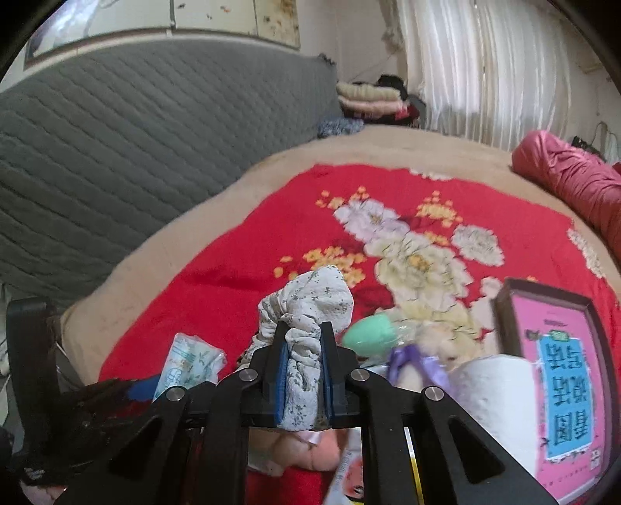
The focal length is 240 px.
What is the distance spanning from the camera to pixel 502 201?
1.471 ft

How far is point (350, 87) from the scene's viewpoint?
1.444 metres

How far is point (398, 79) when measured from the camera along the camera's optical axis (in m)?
1.840

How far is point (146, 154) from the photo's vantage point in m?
0.442

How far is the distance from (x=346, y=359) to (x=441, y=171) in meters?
0.759

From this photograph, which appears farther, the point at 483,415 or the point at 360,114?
the point at 360,114

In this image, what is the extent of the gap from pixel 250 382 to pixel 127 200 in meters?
0.552

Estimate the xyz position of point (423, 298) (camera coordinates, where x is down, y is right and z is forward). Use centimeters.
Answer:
(4.0, 14.4, 26.9)

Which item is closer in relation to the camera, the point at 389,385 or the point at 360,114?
the point at 389,385

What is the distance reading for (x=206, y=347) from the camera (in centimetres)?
17.0

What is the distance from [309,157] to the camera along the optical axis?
784mm

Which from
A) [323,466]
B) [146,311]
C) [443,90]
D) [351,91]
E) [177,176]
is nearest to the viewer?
[323,466]

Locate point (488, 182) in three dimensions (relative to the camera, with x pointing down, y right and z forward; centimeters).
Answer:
(-27.1, 59.2, 57.9)

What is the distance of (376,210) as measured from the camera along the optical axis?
1.501ft

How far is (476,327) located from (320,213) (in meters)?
0.337

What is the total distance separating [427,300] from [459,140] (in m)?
1.458

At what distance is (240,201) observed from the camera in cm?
55.2

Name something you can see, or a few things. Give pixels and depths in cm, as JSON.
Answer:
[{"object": "purple ribbon", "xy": [411, 361], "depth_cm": 14.1}, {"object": "floral scrunchie", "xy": [311, 307], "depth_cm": 12.2}, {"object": "green egg-shaped sponge", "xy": [369, 334], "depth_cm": 19.6}]
